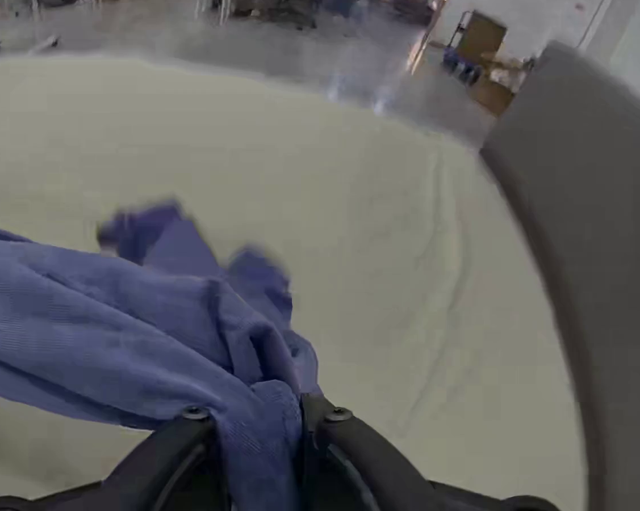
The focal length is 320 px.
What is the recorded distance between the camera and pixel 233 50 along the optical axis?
2.29 meters

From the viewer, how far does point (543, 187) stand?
2.375 feet

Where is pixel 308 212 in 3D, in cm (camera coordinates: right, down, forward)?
(-1.9, -7.2, 54.1)

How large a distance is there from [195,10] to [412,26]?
4808 mm

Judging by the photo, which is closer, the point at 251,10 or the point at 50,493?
the point at 50,493

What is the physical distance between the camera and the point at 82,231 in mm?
375

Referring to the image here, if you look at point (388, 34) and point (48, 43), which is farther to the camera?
point (388, 34)

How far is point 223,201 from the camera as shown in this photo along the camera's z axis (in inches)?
19.57

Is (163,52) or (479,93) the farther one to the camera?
(479,93)

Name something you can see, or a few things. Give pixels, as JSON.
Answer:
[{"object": "shirt", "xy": [50, 315]}]

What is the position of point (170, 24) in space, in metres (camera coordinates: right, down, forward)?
(-1.363, -2.295, 2.393)

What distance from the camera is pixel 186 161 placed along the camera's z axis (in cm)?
52.9

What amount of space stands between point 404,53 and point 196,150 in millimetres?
4727

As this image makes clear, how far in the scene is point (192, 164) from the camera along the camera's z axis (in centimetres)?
52.7

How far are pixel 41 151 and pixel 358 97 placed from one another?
2.33 meters

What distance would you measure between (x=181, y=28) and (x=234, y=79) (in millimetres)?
2513

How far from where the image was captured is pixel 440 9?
197.37 inches

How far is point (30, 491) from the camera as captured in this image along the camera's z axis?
17.3 centimetres
